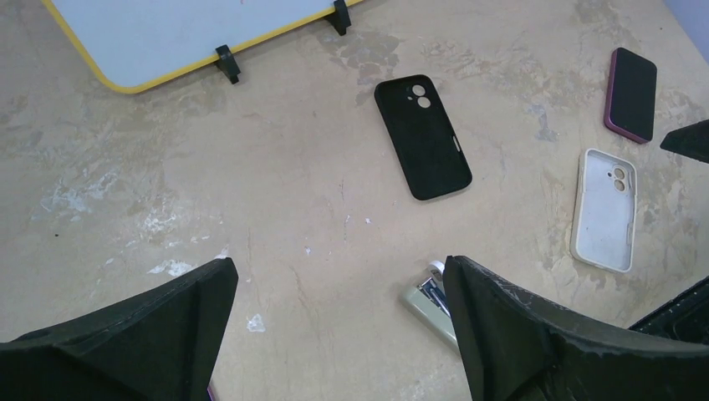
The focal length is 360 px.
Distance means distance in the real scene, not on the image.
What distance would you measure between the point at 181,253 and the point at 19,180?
0.164m

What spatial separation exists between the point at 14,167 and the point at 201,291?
35.6 cm

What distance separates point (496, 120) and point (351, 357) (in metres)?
0.331

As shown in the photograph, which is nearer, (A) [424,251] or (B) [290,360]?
(B) [290,360]

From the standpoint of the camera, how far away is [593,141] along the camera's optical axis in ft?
1.564

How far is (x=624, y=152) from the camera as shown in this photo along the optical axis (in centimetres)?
48.2

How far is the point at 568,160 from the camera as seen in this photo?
0.459 m

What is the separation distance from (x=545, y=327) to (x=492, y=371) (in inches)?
1.38

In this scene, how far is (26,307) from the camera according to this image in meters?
0.307

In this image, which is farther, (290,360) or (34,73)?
(34,73)

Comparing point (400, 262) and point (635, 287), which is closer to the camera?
point (400, 262)

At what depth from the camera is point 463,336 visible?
0.133 metres

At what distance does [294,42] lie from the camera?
16.98 inches

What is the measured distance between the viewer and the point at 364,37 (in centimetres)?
45.3

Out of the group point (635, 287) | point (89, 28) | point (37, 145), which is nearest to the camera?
point (89, 28)

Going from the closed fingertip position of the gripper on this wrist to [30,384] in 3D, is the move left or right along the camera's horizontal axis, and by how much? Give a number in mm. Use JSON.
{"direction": "left", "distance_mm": 45}

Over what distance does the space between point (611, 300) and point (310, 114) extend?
41.1 centimetres

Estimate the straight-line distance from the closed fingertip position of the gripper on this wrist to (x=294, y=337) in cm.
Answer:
22.4

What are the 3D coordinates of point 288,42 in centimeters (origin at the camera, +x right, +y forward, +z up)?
(-8.6, 42.9, 19.4)

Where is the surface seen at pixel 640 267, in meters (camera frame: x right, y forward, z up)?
(0.345, 0.436, -0.078)

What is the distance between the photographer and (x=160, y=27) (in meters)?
0.339

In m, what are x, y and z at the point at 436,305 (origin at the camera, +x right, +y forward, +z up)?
(0.075, 0.350, -0.099)

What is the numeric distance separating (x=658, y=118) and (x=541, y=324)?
0.603 m

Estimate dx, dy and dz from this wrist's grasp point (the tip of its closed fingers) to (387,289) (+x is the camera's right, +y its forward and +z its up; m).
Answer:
(0.036, 0.222, -0.063)

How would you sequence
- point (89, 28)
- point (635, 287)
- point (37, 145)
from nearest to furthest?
point (89, 28)
point (37, 145)
point (635, 287)

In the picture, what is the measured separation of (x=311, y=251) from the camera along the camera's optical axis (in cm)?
36.6

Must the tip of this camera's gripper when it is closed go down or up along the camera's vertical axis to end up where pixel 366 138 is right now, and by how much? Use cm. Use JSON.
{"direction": "up", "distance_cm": 10.0}
